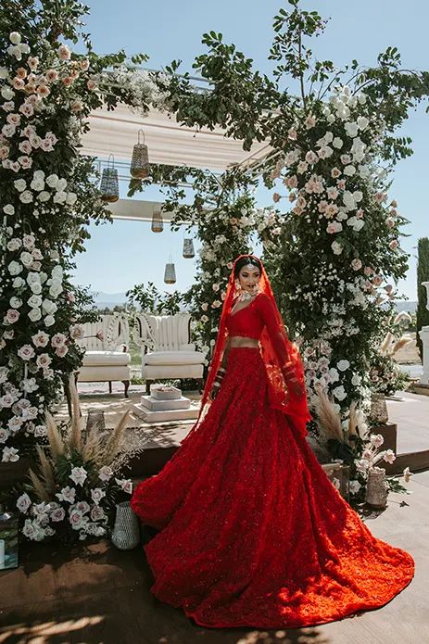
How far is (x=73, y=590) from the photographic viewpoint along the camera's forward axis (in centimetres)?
268

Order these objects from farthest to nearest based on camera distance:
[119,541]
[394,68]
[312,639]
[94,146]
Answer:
[94,146] > [394,68] > [119,541] > [312,639]

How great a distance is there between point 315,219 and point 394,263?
681mm

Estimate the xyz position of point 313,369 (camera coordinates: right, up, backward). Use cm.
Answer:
(73, -35, -405)

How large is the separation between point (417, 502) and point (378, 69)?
3.14 m

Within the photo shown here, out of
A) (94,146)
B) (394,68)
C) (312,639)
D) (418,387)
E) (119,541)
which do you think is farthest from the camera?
(418,387)

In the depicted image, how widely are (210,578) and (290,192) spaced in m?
2.75

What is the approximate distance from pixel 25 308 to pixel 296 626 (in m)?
2.29

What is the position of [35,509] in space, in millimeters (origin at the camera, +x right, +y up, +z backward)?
(-1034, -1082, -3158)

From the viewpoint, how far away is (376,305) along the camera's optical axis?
399 centimetres

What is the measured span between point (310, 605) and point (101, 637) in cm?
92

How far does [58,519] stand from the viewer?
3205 millimetres

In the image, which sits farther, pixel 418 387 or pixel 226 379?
pixel 418 387

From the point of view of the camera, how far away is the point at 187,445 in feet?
10.6

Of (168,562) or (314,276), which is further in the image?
(314,276)

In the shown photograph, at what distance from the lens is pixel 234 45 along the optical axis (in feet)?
12.1

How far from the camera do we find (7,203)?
11.1 feet

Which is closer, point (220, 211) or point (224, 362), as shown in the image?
point (224, 362)

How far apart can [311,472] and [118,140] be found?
4.24 metres

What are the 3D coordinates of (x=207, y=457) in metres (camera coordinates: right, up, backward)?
(-0.04, -0.75, -3.01)

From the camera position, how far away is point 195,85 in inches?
158

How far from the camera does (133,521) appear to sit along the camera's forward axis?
3.19 meters

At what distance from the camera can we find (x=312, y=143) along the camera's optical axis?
3955mm
